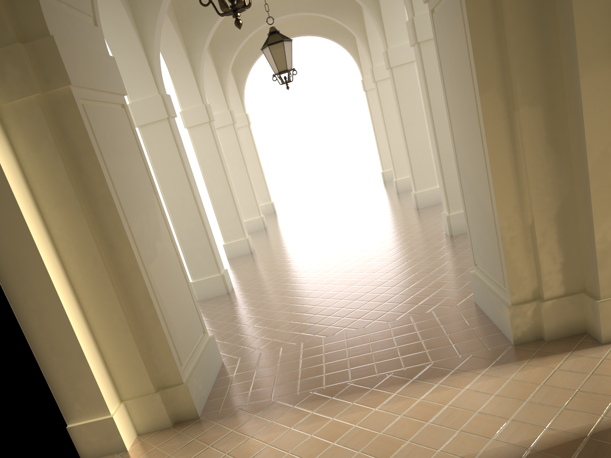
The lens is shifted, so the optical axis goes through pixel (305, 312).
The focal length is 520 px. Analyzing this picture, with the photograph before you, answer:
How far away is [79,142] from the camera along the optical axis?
4983 millimetres

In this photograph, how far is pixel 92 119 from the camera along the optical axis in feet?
16.8

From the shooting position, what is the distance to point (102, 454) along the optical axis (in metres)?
5.60

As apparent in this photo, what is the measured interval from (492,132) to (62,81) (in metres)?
3.98

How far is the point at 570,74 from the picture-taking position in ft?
14.6

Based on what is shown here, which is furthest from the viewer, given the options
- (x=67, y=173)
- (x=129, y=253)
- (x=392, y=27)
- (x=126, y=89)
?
(x=392, y=27)

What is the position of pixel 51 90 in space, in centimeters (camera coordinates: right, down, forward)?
(-234, -204, 481)

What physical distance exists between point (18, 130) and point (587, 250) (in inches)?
215

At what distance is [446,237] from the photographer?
10381 mm

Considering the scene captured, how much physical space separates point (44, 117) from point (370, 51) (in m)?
13.8

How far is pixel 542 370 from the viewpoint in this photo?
16.0 ft

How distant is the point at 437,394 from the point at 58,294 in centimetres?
378

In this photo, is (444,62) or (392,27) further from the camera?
(392,27)

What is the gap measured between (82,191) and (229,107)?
1304 cm

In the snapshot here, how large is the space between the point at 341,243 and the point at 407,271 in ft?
12.4

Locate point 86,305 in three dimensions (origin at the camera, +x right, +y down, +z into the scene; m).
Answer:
(-2.27, -0.07, 5.42)

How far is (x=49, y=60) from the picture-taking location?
15.5ft

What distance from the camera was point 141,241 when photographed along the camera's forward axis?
558 centimetres

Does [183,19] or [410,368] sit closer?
[410,368]

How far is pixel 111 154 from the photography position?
211 inches

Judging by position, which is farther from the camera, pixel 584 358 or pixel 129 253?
pixel 129 253

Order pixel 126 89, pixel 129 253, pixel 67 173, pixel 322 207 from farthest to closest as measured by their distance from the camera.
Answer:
pixel 322 207 → pixel 126 89 → pixel 129 253 → pixel 67 173

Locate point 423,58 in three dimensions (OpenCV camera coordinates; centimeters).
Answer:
(212, -454, 934)
